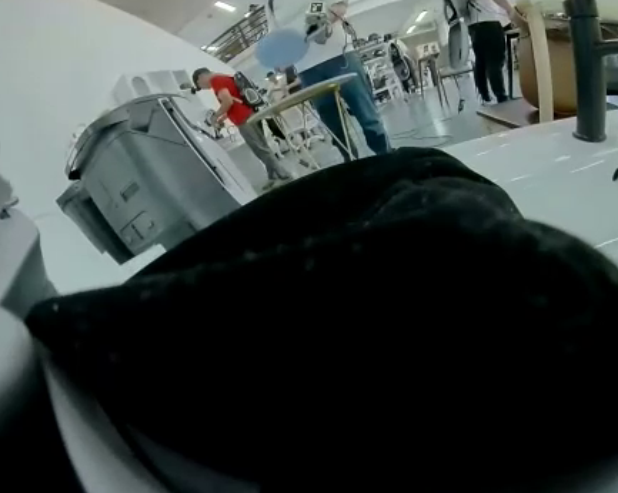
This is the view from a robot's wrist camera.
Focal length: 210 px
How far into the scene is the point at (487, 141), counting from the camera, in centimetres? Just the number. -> 19.6
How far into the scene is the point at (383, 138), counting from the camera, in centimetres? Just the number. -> 115.2
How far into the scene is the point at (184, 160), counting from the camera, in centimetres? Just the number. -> 96.1
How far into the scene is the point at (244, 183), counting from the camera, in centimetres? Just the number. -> 133.4
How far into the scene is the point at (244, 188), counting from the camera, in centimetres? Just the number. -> 131.1
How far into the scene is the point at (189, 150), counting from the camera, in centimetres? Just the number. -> 98.4
